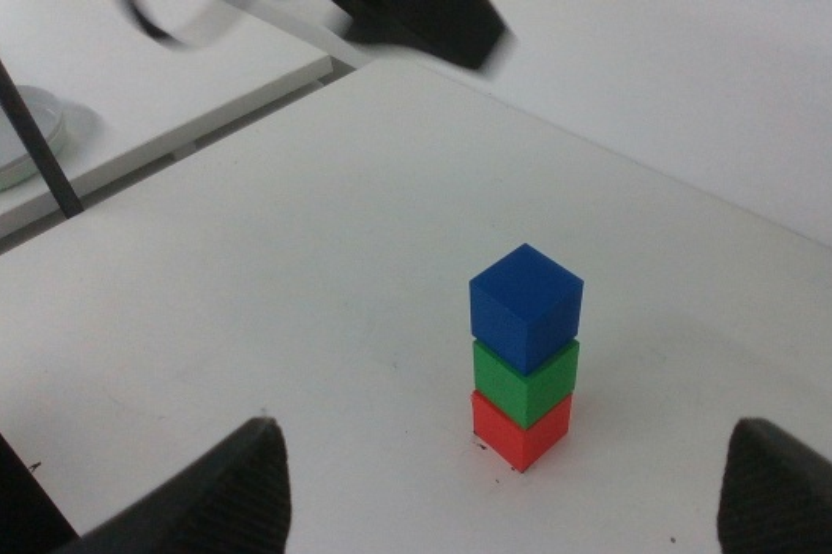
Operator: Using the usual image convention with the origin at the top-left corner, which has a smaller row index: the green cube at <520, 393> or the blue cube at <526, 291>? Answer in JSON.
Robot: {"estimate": "the blue cube"}
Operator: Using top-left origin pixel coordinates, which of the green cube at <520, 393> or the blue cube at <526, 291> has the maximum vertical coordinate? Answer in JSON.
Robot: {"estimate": "the green cube"}
